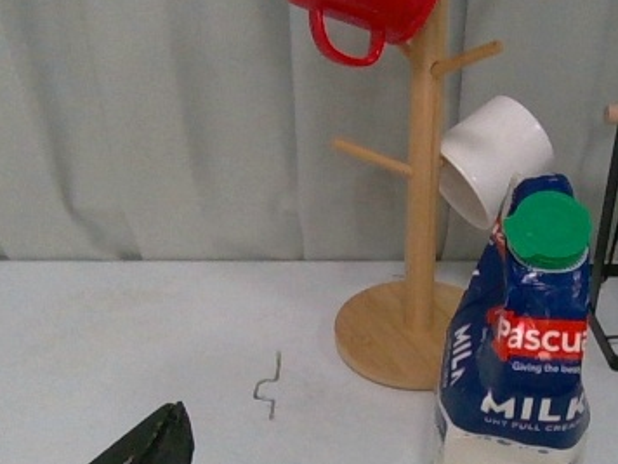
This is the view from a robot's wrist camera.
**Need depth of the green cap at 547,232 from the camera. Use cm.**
26.0 cm

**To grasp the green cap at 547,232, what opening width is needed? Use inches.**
1.2 in

